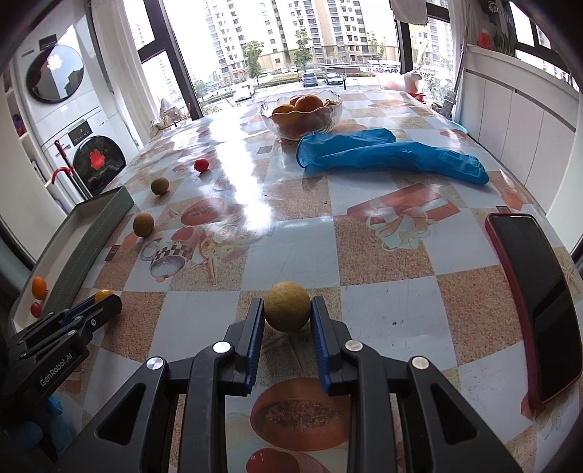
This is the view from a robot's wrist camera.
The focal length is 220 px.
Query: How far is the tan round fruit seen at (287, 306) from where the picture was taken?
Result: 4.2in
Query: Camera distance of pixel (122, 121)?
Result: 52.4in
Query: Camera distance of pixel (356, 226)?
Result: 6.6in
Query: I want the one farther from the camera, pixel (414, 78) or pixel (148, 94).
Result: pixel (148, 94)
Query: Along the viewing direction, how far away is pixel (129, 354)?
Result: 5.1in
